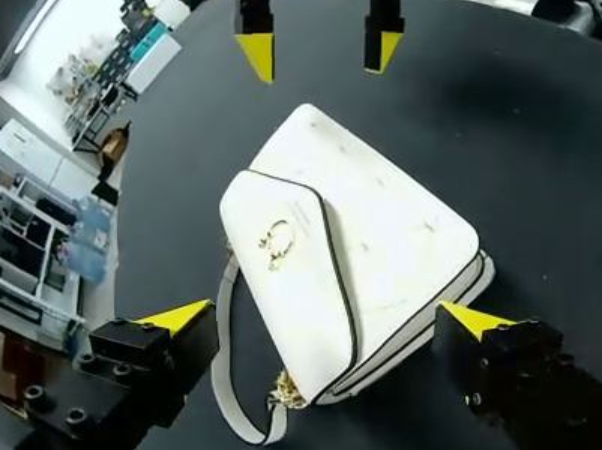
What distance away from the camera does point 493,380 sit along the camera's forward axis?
0.205ft

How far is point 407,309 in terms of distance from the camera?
146 mm

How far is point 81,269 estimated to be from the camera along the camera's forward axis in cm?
265.7

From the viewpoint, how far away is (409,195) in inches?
6.70

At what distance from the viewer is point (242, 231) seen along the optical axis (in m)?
0.25

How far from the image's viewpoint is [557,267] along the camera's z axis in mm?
145

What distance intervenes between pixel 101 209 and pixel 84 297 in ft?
3.54

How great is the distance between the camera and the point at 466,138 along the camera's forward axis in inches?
8.71

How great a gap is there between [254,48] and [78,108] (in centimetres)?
601.1

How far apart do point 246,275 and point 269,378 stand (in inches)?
3.54

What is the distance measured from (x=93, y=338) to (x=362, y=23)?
19.02 inches

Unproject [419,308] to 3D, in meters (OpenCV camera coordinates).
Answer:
(0.056, 0.041, 0.143)

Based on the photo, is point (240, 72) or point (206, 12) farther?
point (206, 12)

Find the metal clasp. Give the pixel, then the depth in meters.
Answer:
[281, 240], 0.217 meters

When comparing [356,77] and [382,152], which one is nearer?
[382,152]

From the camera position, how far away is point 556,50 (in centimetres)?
18.8

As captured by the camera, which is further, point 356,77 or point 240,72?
point 240,72

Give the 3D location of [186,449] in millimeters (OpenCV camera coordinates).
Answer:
(-121, 234, 253)
